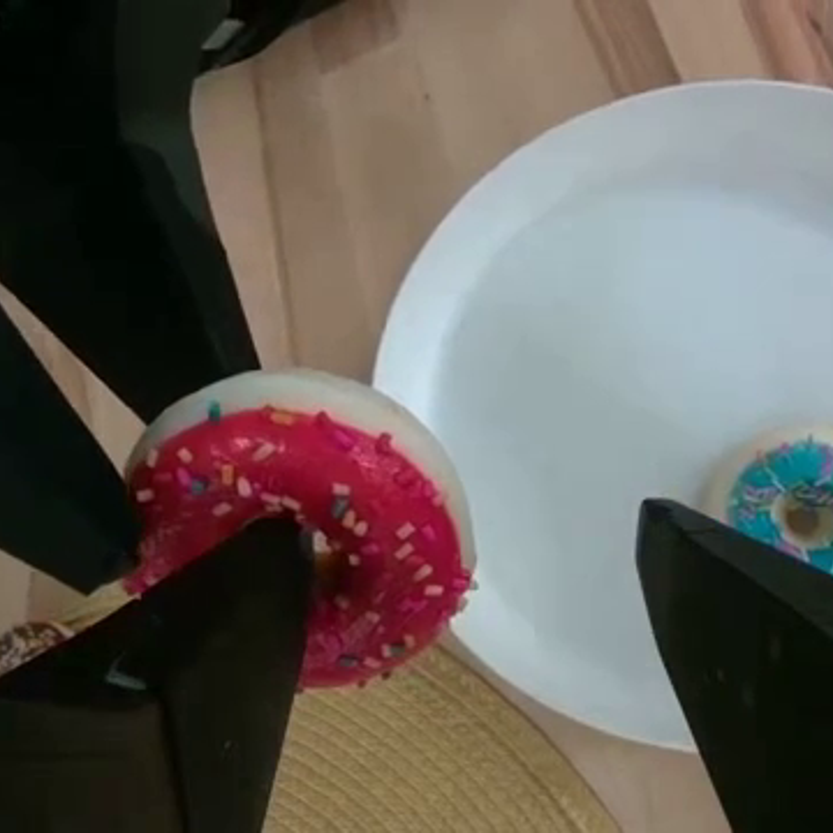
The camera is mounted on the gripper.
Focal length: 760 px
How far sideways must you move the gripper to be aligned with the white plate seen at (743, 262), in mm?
92mm to the right, approximately.

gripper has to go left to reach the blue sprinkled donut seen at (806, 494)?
No

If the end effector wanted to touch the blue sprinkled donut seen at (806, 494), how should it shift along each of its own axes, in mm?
You'd move 92mm to the right, 35mm down and 84mm forward.

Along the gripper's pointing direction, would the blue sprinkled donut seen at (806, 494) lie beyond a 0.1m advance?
No

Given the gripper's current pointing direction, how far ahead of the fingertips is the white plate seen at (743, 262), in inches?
I'd say 5.6in.

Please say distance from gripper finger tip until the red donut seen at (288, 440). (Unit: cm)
3.5cm from the fingertips.

